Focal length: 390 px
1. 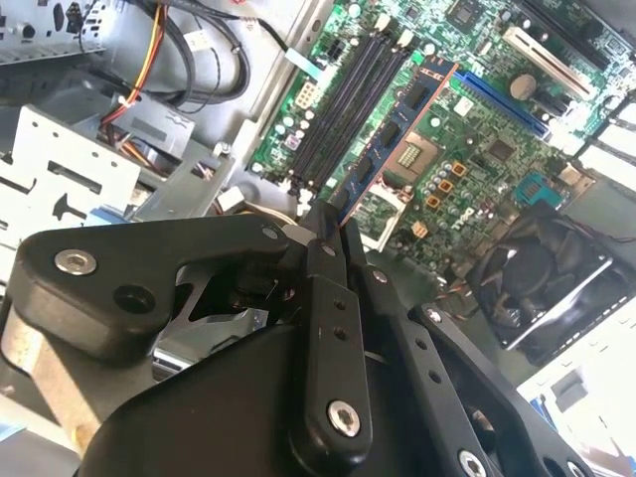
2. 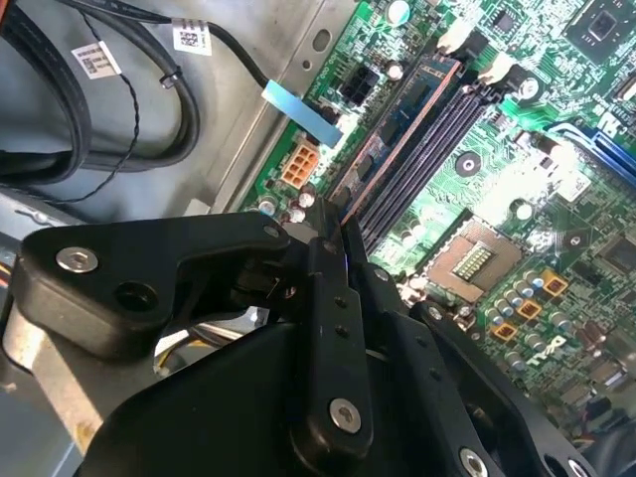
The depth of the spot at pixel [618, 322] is 22.6 centimeters.
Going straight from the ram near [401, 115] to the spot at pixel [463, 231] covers 7.3 centimeters.
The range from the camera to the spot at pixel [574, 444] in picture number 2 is 21.4 centimeters.
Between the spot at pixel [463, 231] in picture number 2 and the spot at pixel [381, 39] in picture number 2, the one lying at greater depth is the spot at pixel [463, 231] in picture number 2.
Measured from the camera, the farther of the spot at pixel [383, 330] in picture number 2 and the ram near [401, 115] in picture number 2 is the ram near [401, 115] in picture number 2.
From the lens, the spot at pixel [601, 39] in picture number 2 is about 15.8 centimeters away.
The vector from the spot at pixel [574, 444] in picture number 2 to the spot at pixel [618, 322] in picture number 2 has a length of 7.4 centimeters.
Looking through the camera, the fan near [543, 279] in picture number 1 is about 27.6 centimeters away.
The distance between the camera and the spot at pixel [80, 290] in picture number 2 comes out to 6.4 centimeters.
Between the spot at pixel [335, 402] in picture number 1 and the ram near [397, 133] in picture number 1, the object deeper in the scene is the ram near [397, 133] in picture number 1.
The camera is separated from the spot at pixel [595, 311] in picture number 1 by 24.9 centimeters.
